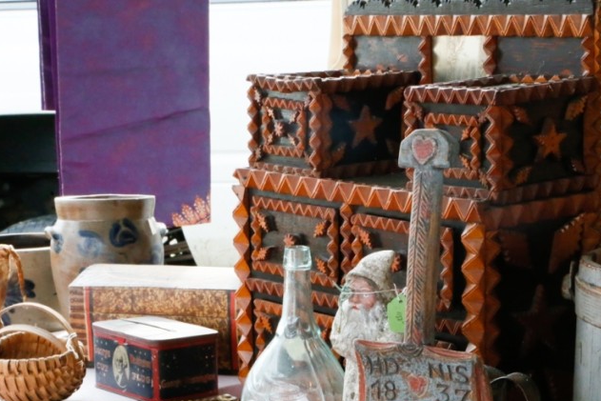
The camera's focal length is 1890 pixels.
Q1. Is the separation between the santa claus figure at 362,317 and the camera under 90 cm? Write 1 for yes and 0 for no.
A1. 0

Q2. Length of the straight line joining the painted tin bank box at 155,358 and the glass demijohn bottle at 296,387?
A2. Just about 303 mm.

